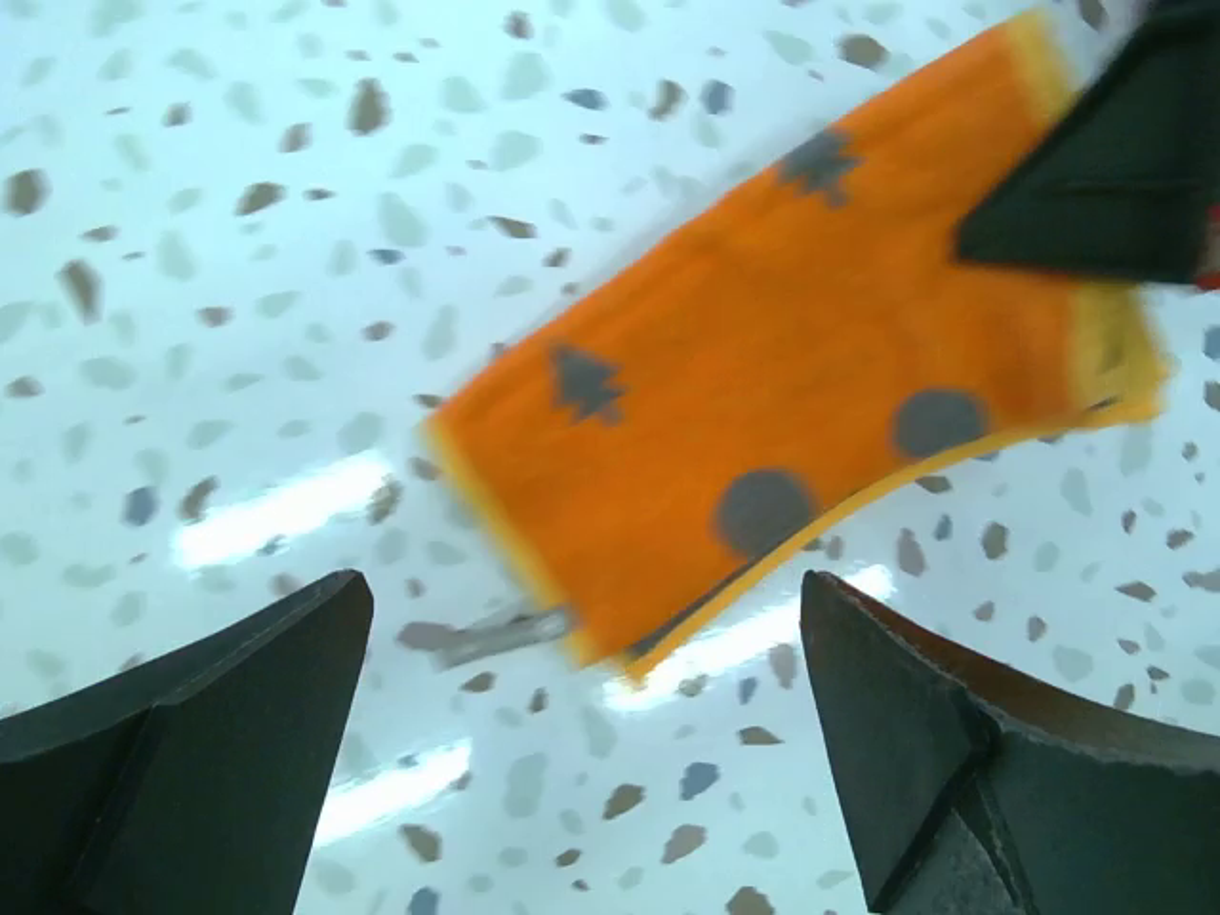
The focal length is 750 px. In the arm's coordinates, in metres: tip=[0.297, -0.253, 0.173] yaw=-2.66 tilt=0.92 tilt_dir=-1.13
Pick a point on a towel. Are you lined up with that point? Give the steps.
Towel: at (763, 401)
Spot straight below the gripper: (575, 555)
Gap right in the picture ≈ 0.073 m
Gap up in the picture ≈ 0.060 m
Picture right, in the arm's axes = (cos(yaw), sin(yaw)) = (cos(-2.66), sin(-2.66)) = (-0.886, -0.463)
Picture up, in the arm's axes = (-sin(yaw), cos(yaw)) = (0.463, -0.886)
Move = gap right × picture right + gap up × picture up = 0.073 × (-0.886, -0.463) + 0.060 × (0.463, -0.886) = (-0.037, -0.087) m
New position = tip + move = (0.297, -0.253) + (-0.037, -0.087) = (0.260, -0.340) m
Distance to move = √((-0.037)² + (-0.087)²) = 0.095 m
Lined up (within 0.02 m)? 0.095 ≥ 0.02, so no
